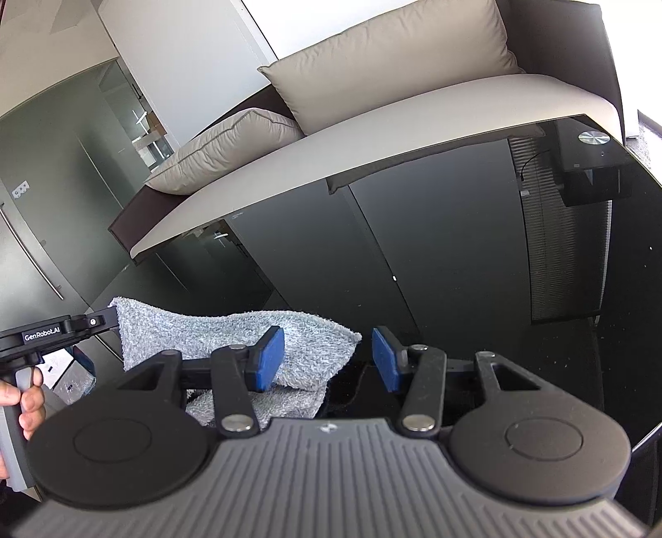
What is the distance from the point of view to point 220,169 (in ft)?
4.526

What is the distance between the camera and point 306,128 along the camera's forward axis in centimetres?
123.6

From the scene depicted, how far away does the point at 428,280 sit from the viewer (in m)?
0.196

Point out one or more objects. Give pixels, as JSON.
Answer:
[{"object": "black glass table", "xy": [455, 269]}, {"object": "grey terry towel", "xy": [199, 331]}]

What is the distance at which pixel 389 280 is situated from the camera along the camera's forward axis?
0.217m

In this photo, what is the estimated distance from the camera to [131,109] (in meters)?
2.752

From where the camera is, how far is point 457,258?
197 mm

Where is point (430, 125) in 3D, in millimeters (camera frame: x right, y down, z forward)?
(215, -287, 585)

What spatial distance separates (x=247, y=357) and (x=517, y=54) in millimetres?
1235

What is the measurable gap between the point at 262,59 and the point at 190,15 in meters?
0.594

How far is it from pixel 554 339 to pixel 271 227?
1.227 ft

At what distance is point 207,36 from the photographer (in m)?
1.291

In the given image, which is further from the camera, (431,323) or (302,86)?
(302,86)

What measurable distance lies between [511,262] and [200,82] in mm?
1939

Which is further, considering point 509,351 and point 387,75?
point 387,75

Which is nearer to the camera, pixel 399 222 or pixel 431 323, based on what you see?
pixel 431 323

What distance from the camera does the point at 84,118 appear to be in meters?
2.259

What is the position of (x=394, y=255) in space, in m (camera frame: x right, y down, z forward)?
(0.051, -0.004, 0.237)
